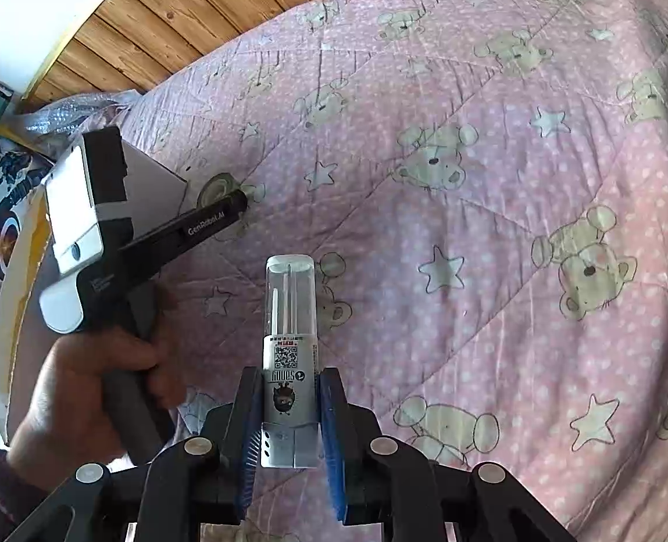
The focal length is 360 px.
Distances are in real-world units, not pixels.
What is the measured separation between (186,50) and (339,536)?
702 mm

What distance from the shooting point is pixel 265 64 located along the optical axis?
39.0 cm

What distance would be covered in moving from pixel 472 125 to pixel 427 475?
8.98 inches

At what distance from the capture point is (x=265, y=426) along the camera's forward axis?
10.9cm

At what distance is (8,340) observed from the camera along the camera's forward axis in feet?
1.051

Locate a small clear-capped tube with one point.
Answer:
(289,351)

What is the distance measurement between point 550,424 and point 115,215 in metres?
0.258

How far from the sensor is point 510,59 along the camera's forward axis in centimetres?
22.6

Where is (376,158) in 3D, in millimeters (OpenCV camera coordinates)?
(32, -82, 252)

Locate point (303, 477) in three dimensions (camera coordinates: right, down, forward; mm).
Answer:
(-15, 125, 190)

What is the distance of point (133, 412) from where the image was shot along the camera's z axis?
166 millimetres

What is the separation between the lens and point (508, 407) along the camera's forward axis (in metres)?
0.156

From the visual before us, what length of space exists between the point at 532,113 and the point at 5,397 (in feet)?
2.027

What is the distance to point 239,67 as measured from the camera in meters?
0.421

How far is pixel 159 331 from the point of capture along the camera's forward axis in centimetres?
20.5

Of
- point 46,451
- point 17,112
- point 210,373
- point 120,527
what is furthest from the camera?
point 17,112

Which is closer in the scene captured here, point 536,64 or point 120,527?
point 120,527

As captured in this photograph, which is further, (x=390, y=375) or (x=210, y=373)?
(x=210, y=373)
